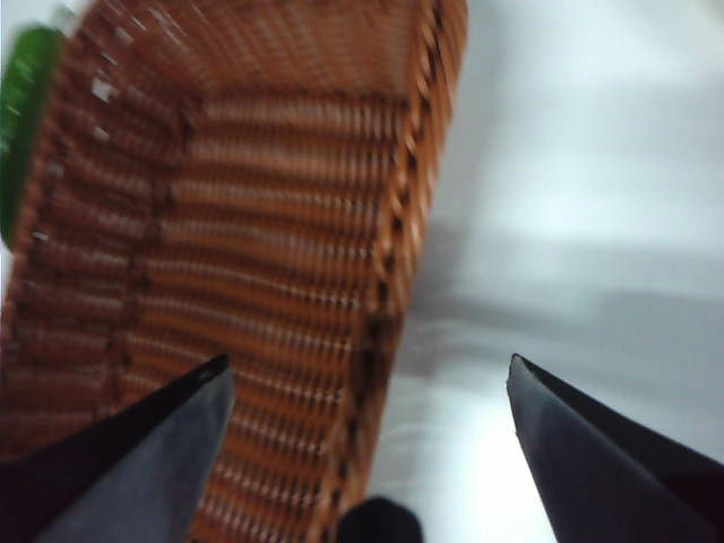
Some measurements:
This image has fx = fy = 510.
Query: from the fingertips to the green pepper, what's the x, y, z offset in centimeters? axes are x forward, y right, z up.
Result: (14.1, -18.6, 12.9)
